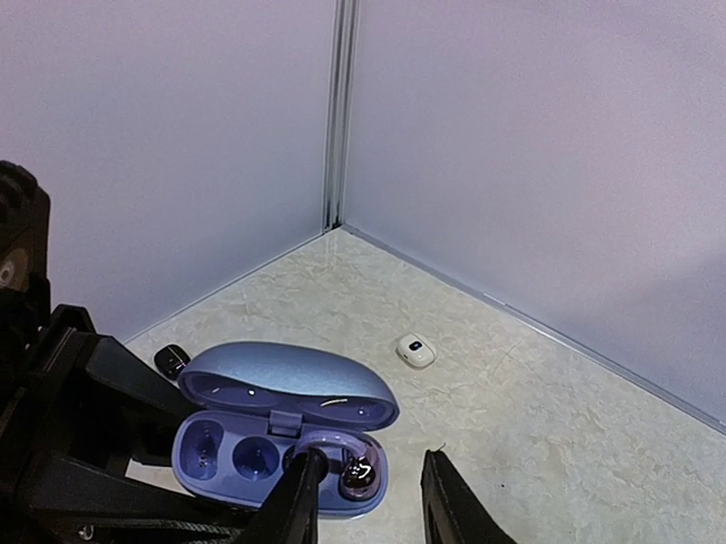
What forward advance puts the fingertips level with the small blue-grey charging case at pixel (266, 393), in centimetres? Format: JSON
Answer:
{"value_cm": 1.4}
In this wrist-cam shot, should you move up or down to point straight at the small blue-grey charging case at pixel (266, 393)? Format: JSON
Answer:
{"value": "up"}
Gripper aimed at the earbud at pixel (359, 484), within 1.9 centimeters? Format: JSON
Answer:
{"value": true}
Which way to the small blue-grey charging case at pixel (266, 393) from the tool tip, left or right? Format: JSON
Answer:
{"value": "left"}
